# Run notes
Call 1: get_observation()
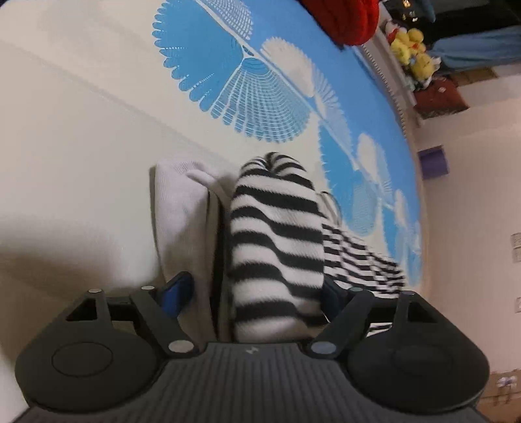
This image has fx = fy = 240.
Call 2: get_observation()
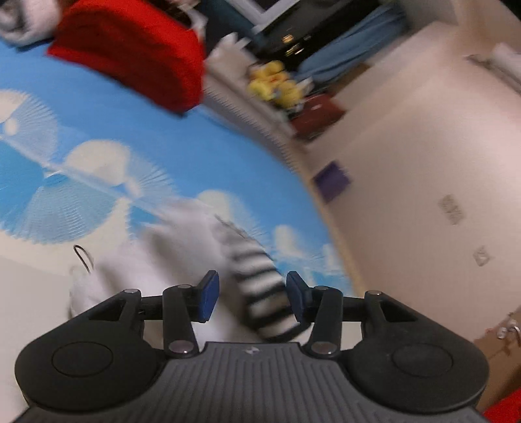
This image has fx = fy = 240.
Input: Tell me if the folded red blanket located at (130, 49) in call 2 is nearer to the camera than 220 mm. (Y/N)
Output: N
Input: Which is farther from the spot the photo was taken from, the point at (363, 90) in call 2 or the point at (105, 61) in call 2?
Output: the point at (363, 90) in call 2
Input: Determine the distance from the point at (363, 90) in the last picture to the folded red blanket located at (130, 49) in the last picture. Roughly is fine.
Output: ~1549 mm
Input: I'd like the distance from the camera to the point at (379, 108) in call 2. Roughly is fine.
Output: ~1433 mm
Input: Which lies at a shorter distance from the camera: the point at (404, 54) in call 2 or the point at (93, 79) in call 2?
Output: the point at (93, 79) in call 2
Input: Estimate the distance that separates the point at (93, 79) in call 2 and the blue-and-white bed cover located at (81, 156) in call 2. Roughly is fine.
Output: ~339 mm
